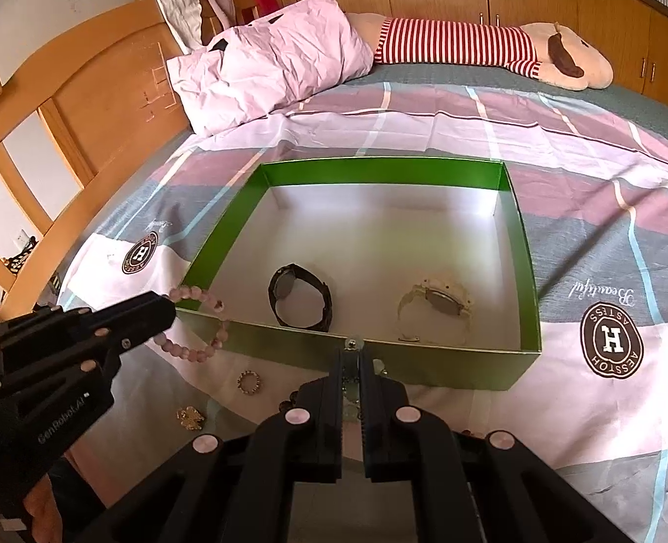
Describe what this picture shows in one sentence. Black robot grippers reach toward an open green box with a white interior that holds a black watch and a pale watch, with small pieces of jewellery nearby and a stuffed toy in the background.
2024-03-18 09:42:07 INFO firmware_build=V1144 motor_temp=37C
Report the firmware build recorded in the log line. V1144
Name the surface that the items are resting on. They are on a bed with a striped, multicoloured sheet.
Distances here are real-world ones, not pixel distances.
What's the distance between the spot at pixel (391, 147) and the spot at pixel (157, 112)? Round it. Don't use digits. Sixty-two centimetres
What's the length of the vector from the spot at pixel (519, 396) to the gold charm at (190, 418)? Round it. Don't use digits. Twenty-eight centimetres
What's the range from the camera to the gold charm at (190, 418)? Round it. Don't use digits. Twenty-three centimetres
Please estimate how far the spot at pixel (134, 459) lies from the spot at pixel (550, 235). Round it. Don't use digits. Fifty centimetres
